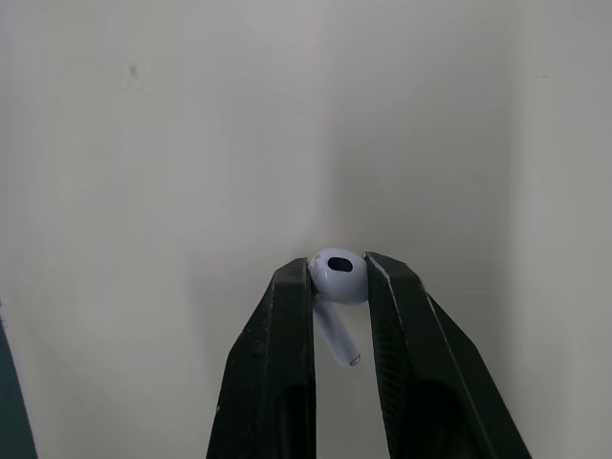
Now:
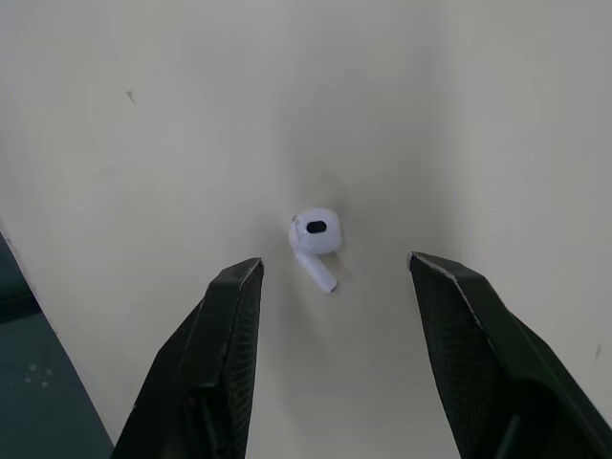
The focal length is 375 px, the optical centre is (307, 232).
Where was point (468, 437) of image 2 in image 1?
on the gripper
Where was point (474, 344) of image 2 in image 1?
on the gripper
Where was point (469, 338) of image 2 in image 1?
on the gripper
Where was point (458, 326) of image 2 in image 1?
on the gripper
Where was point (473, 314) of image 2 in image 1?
on the gripper
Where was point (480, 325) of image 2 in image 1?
on the gripper
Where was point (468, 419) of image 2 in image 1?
on the gripper
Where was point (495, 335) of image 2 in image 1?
on the gripper
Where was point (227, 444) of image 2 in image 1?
on the gripper
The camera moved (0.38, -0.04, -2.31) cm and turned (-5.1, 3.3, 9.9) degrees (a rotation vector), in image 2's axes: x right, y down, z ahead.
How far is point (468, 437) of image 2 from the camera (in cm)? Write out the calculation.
In image 1: it moves with the camera, so can't triangulate
Depth by eye ≈ 6.9 cm
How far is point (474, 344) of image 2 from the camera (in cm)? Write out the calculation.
In image 1: it moves with the camera, so can't triangulate
Depth by eye ≈ 6.6 cm
